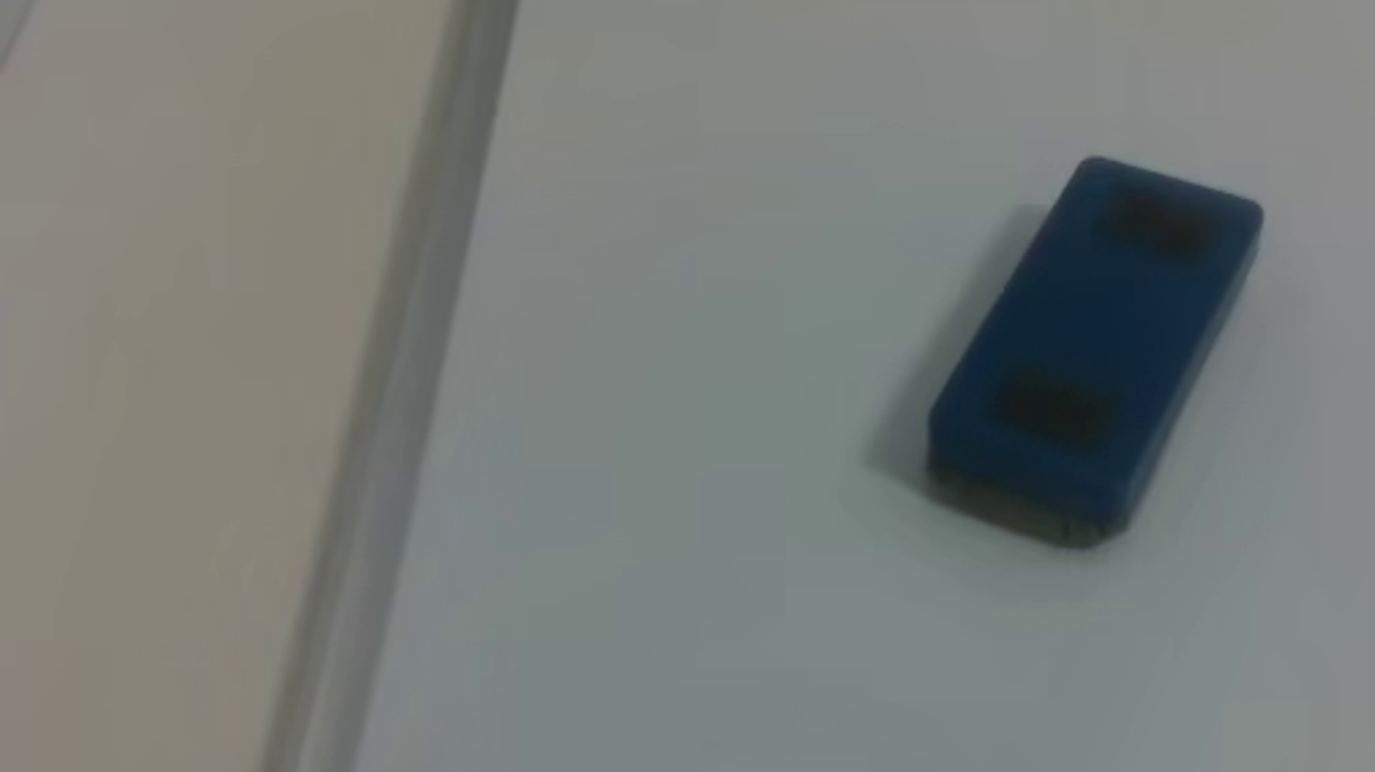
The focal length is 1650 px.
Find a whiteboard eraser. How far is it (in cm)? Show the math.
Location: (1098, 350)
Endpoints: (997, 300), (1187, 390)
Span in pixels = √((1187 - 997)² + (390 - 300)²) = 210 px
Real span ≈ 5.1 cm
Depth = focal length · real span / span in pixels = 1650 · 5.1 / 210 = 40.1 cm
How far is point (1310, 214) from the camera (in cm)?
45.8
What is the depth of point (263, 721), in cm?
38.4
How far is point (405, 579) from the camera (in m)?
0.400
